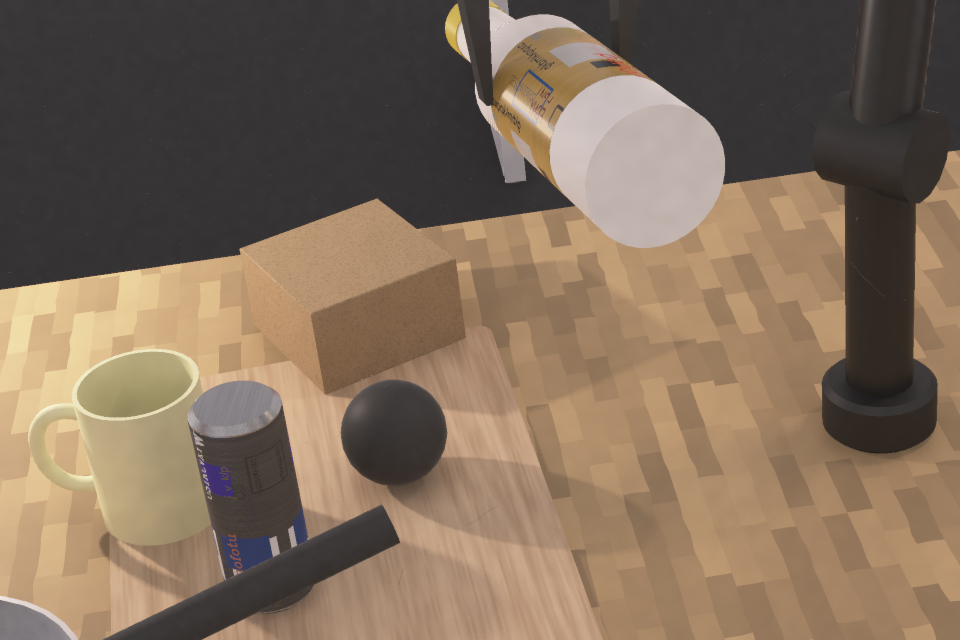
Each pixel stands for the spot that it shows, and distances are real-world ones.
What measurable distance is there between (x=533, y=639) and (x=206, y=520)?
239 mm

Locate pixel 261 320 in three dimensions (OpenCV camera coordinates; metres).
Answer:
(-0.157, 0.000, 1.361)

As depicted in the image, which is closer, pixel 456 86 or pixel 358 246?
pixel 358 246

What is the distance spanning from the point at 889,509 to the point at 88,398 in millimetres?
493

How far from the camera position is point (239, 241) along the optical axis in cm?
326.8

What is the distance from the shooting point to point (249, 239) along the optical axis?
10.731ft

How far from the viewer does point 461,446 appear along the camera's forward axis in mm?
1225

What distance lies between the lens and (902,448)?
1169 mm

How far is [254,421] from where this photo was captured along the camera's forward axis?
40.76 inches

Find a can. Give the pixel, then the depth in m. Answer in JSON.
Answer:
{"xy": [248, 477], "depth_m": 1.046}

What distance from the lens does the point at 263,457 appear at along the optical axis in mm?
1044

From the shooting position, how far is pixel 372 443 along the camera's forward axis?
45.54 inches

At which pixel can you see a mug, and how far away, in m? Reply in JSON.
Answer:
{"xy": [134, 449], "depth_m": 1.132}

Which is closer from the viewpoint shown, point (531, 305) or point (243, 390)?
point (243, 390)

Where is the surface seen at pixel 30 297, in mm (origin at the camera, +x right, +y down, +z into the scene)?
(-346, -17, 1457)

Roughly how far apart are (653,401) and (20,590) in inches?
16.57

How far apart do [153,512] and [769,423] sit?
39.3 centimetres

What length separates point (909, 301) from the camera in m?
1.138
